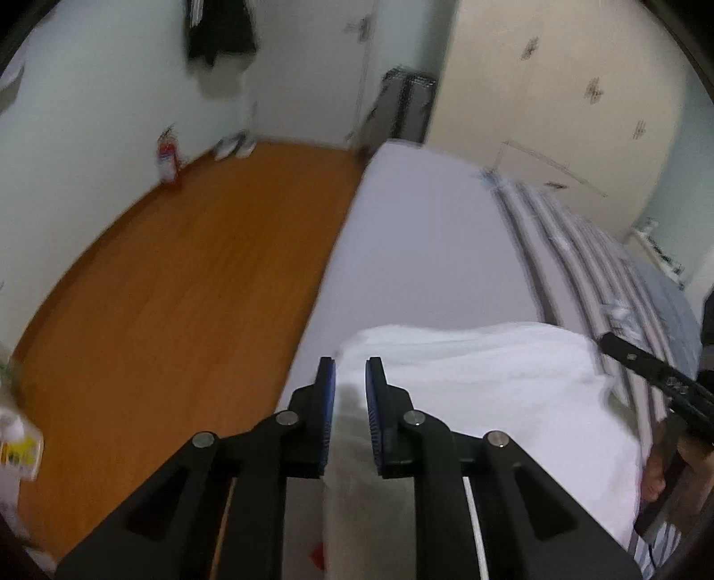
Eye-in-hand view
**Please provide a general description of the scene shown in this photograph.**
The photograph shows a bedroom with a brown wooden floor, a bed and a cream wardrobe. A white garment lies on the bed, close to the black fingers of a gripper. A dark garment hangs near a pale door in the background.

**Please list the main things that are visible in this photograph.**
Bed, white garment, striped fabric, wardrobe, door, wooden floor, hanging dark garment, black gripper

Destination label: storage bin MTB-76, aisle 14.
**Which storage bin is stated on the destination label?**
MTB-76

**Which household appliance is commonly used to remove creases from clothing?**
An iron

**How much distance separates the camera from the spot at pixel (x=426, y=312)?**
Somewhere near 29.6 cm.

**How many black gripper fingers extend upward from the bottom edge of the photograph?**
Two

